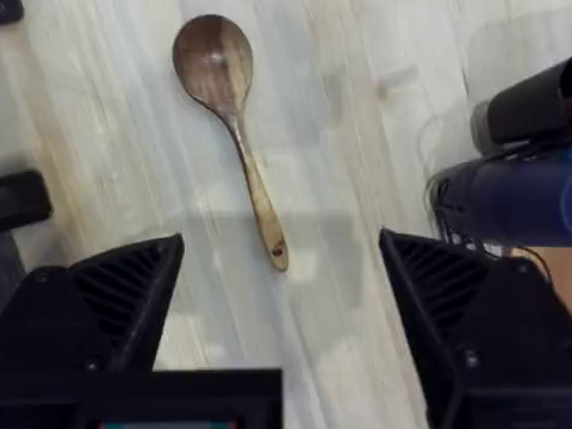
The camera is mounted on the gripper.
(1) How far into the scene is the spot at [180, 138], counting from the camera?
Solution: 401 millimetres.
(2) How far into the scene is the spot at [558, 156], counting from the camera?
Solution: 373 millimetres.
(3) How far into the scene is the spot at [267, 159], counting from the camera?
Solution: 413 millimetres.
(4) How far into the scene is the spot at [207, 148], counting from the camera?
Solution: 405 millimetres.
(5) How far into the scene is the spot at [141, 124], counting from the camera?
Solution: 396 millimetres.
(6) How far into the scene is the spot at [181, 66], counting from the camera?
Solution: 382 millimetres.
